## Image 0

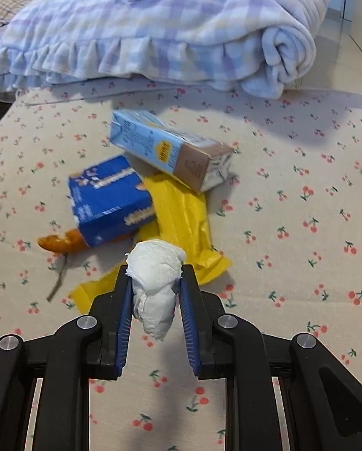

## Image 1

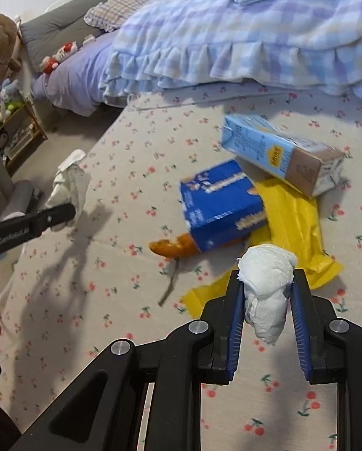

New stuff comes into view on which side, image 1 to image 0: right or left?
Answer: Right
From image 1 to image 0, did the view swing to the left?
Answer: No
